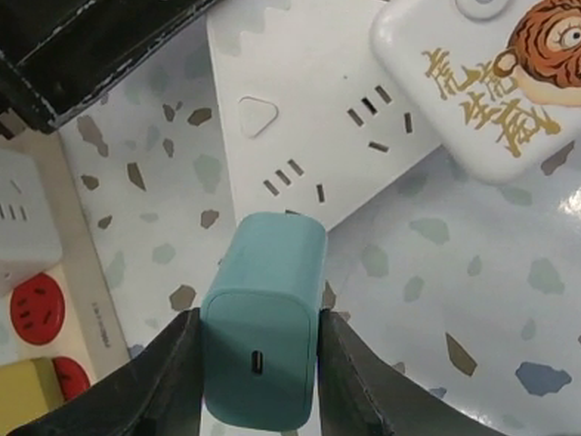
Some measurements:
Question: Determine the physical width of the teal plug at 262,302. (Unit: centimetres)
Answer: about 2.7 centimeters

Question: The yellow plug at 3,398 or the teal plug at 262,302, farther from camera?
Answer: the yellow plug

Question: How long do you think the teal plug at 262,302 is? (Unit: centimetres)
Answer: about 5.6 centimeters

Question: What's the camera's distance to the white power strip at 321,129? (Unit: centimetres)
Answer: about 21.7 centimeters

